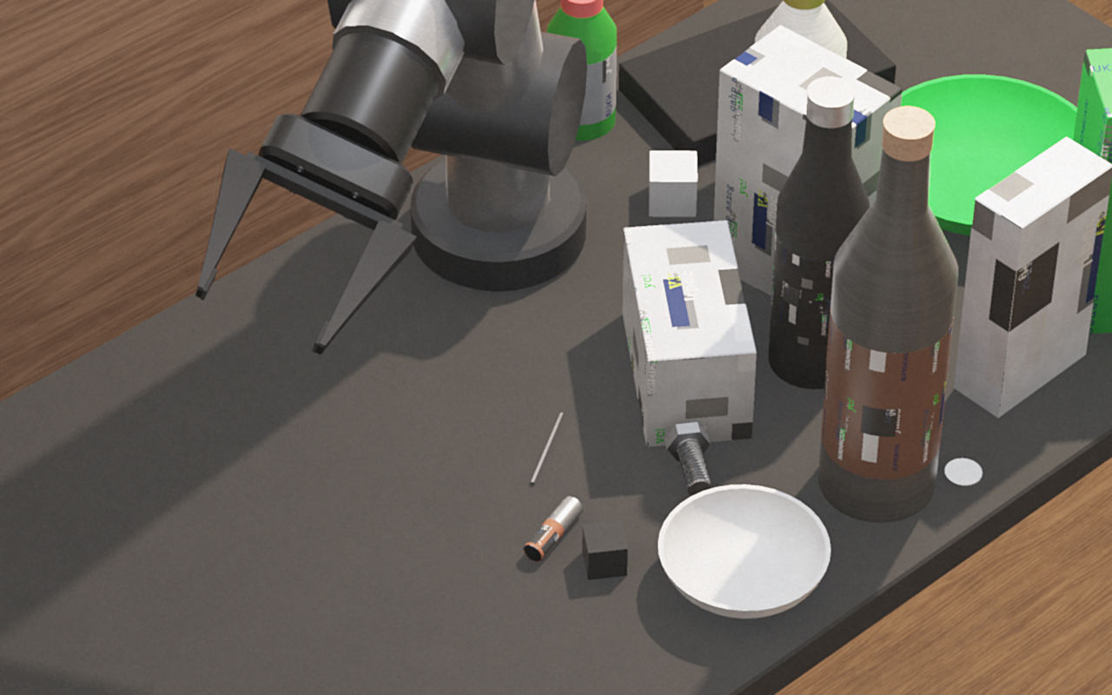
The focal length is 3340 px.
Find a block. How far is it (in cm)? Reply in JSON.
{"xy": [672, 183], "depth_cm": 233.7}
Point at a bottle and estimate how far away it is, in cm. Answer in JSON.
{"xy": [890, 340], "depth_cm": 203.1}
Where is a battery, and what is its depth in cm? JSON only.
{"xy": [552, 529], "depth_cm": 211.9}
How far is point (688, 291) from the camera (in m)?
2.184
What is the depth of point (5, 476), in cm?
217.4
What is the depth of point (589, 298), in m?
2.296
